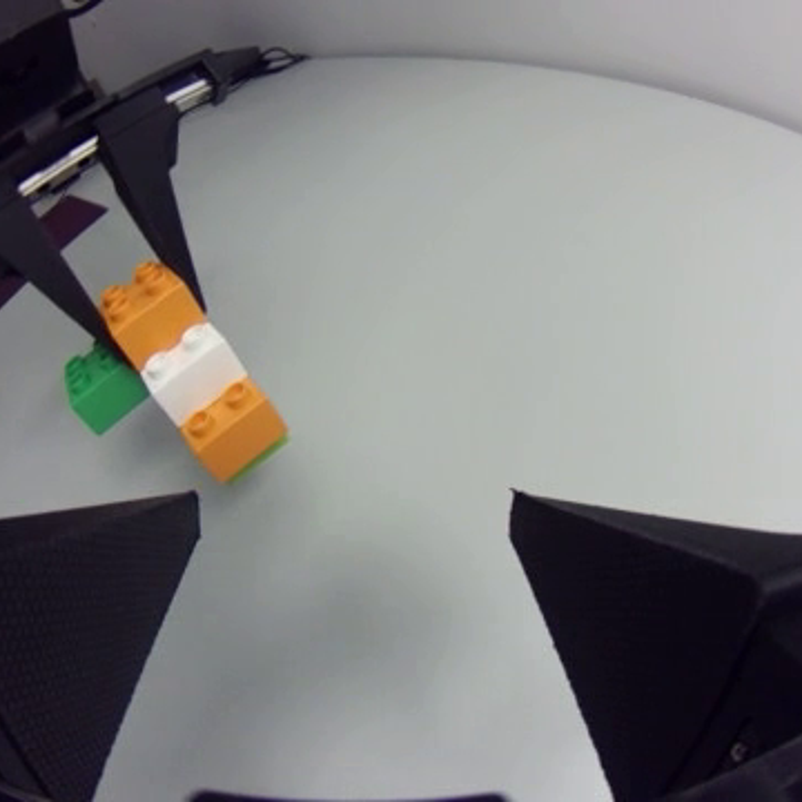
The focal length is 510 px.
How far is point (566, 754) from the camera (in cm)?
15.7
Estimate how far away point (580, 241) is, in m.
0.34
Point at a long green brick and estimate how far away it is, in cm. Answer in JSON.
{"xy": [105, 388], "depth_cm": 17.8}
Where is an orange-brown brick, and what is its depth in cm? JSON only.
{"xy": [150, 310], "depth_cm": 16.3}
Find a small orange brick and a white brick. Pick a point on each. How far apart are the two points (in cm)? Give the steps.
Small orange brick: at (235, 426), depth ~ 16.6 cm
White brick: at (190, 370), depth ~ 16.4 cm
Gap across the image ~ 2.4 cm
Depth gap = 16.6 - 16.4 = 0.2 cm
Total distance = sqrt(gap across the image**2 + depth gap**2) = sqrt(2.4**2 + 0.2**2) = 2.4 cm
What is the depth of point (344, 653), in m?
0.21
